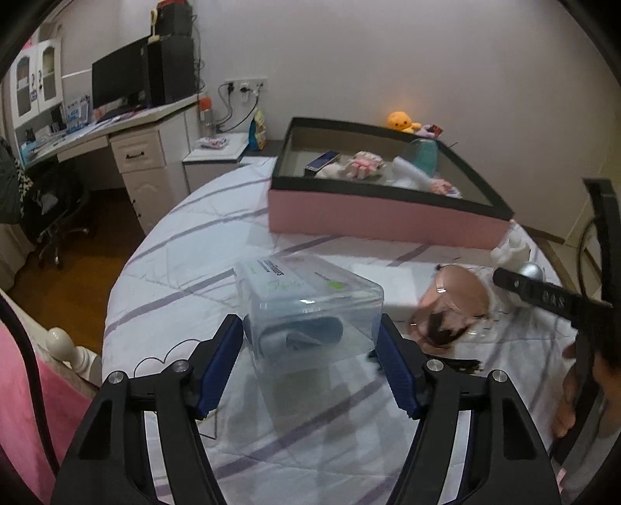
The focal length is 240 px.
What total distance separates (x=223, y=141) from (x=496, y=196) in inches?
46.67

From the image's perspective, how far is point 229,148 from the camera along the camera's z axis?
3.440 feet

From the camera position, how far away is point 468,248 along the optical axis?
223 millimetres

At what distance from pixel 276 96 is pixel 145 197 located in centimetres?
85.4

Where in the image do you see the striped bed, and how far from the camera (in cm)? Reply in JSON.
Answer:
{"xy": [186, 249], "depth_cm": 19.3}

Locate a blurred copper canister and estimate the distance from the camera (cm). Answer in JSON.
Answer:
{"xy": [454, 307], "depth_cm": 11.6}

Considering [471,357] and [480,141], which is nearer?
[471,357]

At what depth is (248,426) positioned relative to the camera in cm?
10.3

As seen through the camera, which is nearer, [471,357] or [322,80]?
[471,357]

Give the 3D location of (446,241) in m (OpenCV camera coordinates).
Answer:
(0.149, -0.015, 0.220)

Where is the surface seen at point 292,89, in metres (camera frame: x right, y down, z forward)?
(-0.068, -0.884, 1.052)

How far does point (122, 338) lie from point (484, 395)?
0.207 meters

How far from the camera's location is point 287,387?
0.403ft

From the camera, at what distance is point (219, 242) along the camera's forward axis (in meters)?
0.202

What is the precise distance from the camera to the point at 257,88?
3.413 feet

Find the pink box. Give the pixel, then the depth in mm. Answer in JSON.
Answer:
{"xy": [373, 212], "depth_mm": 202}

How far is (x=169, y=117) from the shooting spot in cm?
79.0

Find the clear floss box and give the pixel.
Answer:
[307,307]

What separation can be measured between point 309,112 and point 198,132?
612mm

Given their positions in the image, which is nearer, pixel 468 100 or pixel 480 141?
pixel 468 100

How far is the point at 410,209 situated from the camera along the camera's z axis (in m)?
0.197
